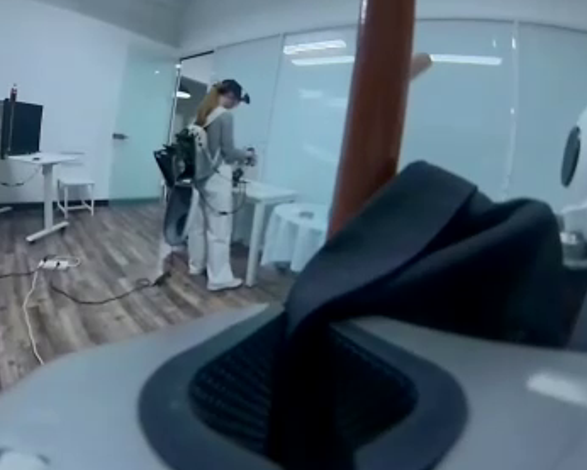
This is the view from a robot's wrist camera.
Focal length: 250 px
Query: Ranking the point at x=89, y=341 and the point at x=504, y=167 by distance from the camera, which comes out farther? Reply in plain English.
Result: The point at x=504, y=167 sits farther back.
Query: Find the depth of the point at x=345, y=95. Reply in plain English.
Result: 2.13 meters, roughly.
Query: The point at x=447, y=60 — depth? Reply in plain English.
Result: Looks like 1.61 meters.
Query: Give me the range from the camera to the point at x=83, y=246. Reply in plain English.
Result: I'd estimate 2.20 meters.
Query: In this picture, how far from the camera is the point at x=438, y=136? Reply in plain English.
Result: 1.80 meters.
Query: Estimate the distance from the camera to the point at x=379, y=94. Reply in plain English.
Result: Somewhere near 0.11 meters.
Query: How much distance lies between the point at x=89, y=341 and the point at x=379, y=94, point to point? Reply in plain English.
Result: Best guess: 1.83 meters.
